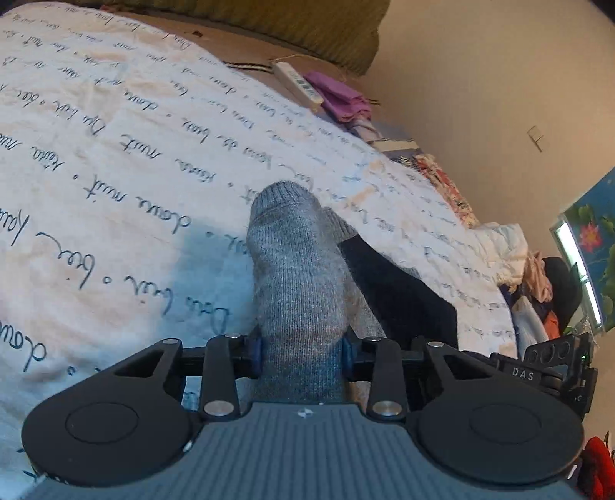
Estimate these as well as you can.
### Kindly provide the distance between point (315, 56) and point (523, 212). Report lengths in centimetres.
163.3

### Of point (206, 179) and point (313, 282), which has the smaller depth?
point (313, 282)

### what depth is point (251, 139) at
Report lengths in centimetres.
32.8

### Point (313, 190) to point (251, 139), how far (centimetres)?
10.1

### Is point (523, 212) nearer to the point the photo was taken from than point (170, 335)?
No

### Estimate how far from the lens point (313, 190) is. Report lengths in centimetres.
35.2

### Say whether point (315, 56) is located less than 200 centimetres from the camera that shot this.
Yes

